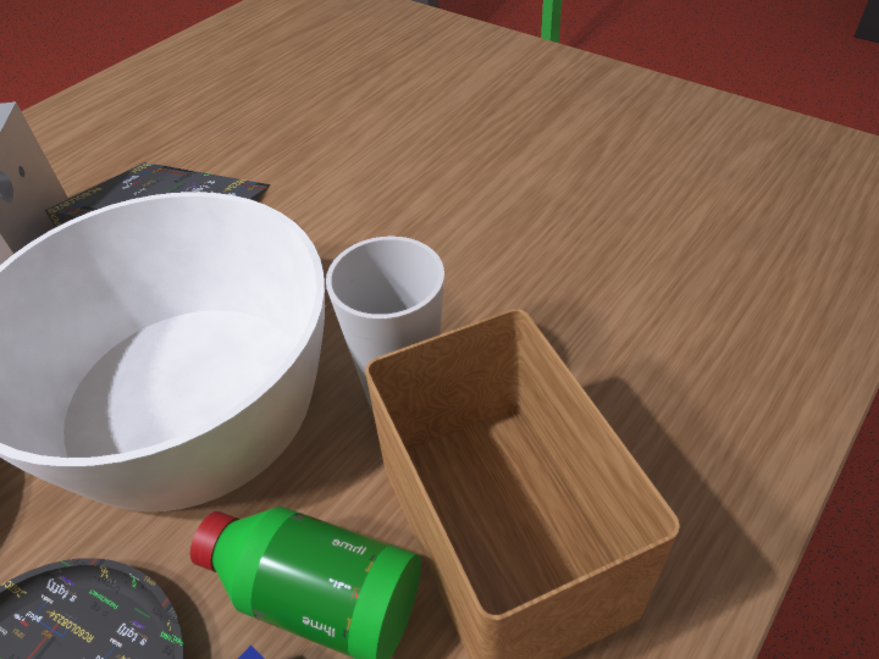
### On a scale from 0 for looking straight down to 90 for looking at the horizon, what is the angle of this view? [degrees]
About 42°.

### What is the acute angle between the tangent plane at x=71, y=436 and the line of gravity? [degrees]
About 90°.

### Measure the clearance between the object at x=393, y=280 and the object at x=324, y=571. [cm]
About 8.8 cm.

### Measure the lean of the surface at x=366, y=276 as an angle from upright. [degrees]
About 5°.

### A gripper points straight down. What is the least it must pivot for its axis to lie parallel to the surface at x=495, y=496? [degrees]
About 90°.

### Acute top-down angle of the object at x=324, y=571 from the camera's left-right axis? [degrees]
About 21°.

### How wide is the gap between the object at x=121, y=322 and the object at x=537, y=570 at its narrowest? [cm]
About 4.1 cm.

